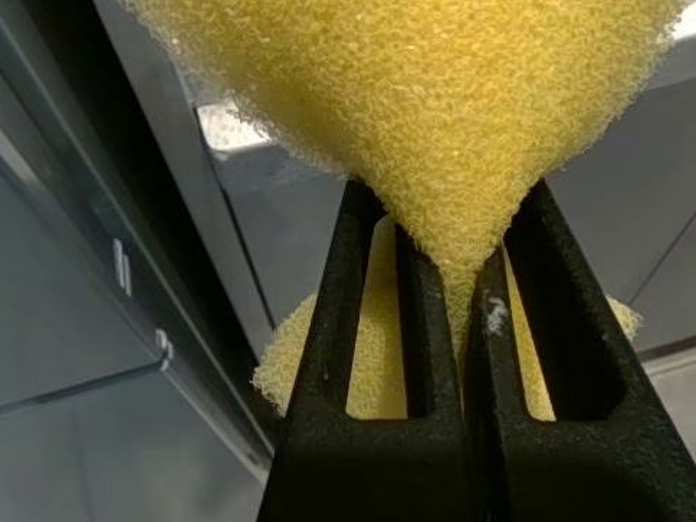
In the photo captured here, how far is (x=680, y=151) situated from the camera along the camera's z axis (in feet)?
1.717

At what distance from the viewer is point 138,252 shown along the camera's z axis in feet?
1.275

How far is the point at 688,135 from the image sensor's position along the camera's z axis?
19.97 inches

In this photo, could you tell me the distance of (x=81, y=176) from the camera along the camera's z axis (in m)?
0.319

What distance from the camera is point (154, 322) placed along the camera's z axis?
41.9 centimetres
